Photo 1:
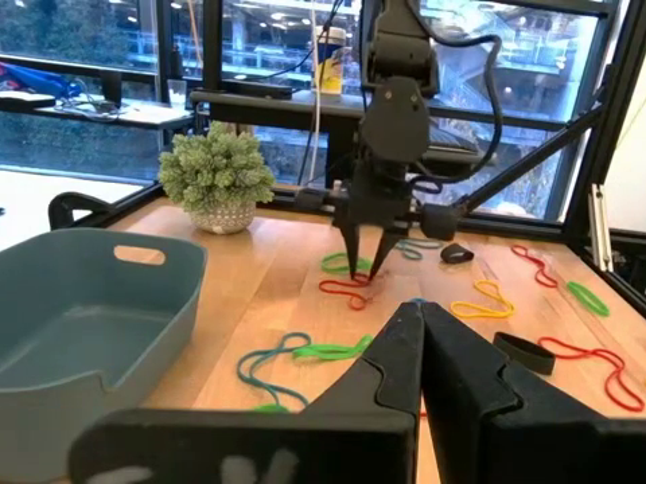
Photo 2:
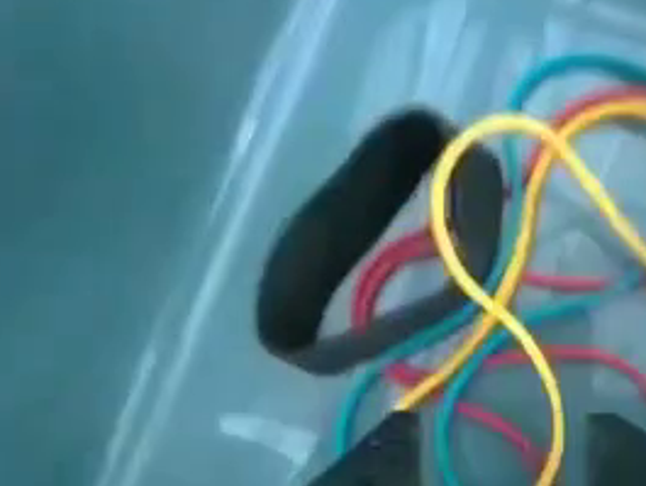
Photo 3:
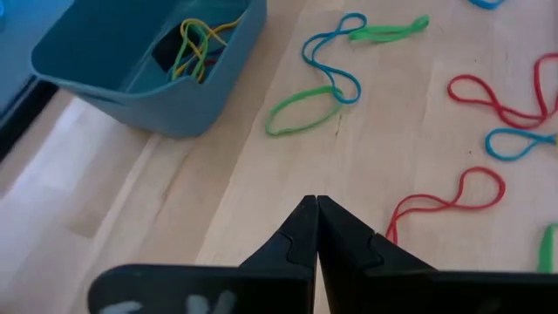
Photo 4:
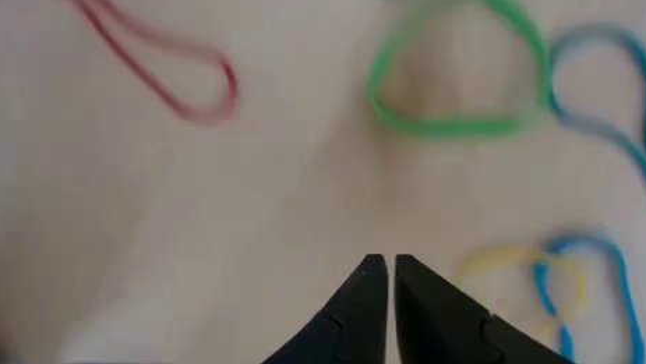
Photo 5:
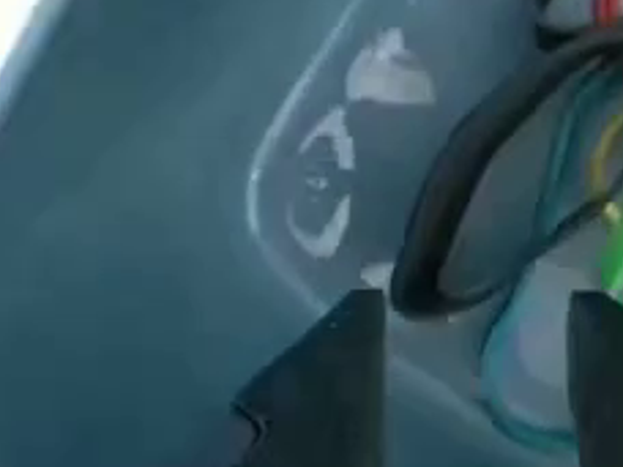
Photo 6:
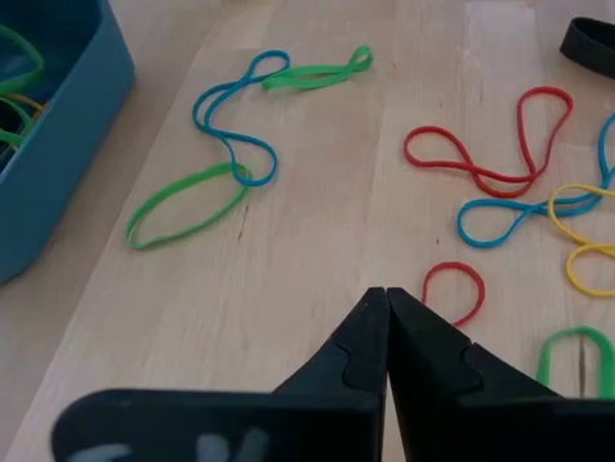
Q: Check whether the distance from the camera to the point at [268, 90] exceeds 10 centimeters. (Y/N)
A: Y
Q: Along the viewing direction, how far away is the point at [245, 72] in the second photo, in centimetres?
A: 16.1 centimeters
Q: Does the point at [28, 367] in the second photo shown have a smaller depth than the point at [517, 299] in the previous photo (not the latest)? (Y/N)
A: Y
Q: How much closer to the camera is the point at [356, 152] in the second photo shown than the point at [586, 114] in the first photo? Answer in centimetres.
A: 47.0 centimeters
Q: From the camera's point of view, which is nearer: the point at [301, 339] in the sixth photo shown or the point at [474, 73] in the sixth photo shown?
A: the point at [301, 339] in the sixth photo shown
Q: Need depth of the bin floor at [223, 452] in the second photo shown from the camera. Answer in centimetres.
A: 15.7 centimeters
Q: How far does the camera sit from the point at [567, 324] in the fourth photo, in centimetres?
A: 17.9 centimeters
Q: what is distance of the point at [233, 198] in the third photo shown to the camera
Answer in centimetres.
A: 22.8 centimeters
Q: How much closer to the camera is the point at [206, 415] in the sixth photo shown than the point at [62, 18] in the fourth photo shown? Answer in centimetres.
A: 12.8 centimeters
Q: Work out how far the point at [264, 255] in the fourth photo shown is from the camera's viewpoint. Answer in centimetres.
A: 17.8 centimeters
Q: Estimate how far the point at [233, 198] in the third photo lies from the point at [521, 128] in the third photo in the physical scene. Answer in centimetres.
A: 23.3 centimeters
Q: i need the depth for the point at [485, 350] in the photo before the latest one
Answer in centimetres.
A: 16.6 centimeters
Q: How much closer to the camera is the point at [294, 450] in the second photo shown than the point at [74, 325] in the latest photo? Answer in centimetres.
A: 5.8 centimeters
